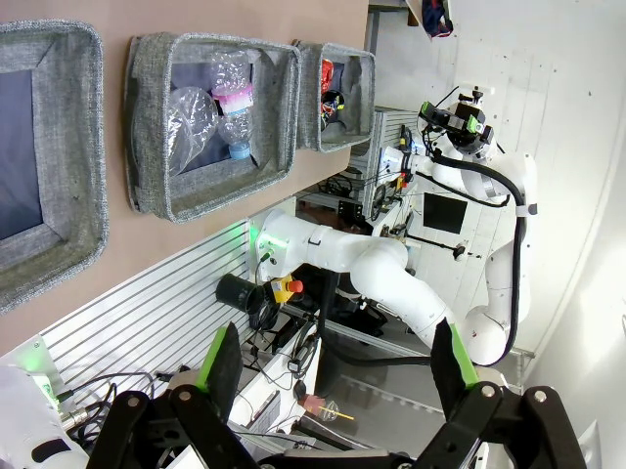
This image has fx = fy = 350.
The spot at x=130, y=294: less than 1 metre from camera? yes
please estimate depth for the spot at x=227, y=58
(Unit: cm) 45.0 centimetres
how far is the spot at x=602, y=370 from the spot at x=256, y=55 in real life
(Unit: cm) 294.7 centimetres
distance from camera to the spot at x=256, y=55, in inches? 20.0 inches
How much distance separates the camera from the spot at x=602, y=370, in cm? 191.7 centimetres
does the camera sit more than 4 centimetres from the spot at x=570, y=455 yes
